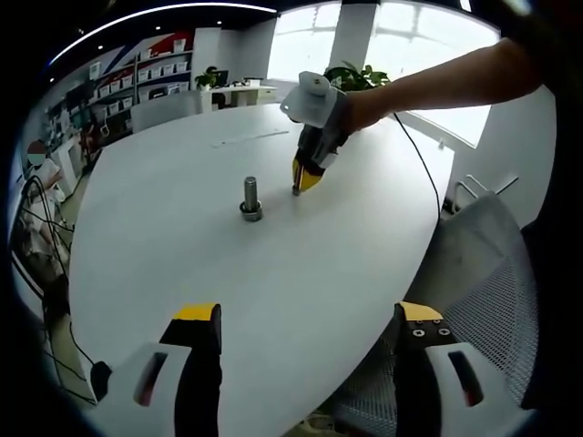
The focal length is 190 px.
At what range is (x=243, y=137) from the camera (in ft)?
1.86

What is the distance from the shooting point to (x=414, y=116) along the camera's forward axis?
6.311 ft

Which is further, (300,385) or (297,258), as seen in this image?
(297,258)

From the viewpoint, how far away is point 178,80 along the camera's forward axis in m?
3.08

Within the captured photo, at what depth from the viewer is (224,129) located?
63.0 cm

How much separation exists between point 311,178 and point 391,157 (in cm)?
48.7

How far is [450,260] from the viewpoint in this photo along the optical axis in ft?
0.90

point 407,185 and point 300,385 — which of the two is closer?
point 300,385

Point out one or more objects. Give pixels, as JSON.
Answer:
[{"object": "mesh chair", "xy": [483, 264]}]

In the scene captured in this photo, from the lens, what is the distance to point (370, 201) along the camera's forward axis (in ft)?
1.25

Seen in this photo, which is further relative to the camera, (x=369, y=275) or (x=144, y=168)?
(x=144, y=168)

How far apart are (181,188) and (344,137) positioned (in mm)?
320

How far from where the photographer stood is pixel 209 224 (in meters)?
0.28

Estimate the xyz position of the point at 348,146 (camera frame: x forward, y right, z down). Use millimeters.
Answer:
(633, 167, -274)

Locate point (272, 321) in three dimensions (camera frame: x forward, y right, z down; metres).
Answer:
(0.186, -0.031, 0.105)

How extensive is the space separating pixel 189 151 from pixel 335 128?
44.0cm

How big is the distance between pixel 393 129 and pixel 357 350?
4.690ft

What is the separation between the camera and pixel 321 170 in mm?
302
